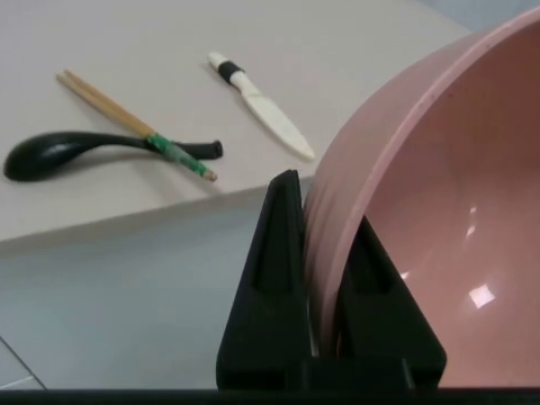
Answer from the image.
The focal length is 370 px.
Prompt: If I'm looking through this camera, how far away is point (395,322), in centimeters?
Response: 6.9

Prompt: If I'm looking through this camera, how far away is point (113,303), in centimeters?
Response: 36.8

Prompt: If I'm looking through this camera, how far away is point (406,233), in centimeters?
Response: 14.9

Prompt: If I'm looking through this camera, how far away is point (304,167), in centimeters?
Response: 34.3

Prompt: If I'm looking through this camera, how far away is point (195,303), in centimeters?
Response: 44.0

Prompt: If I'm looking through this camera, how far away is point (308,249), in centimeters?
Response: 8.7

Prompt: Camera distance of point (493,101), in centimeters?
Response: 12.4

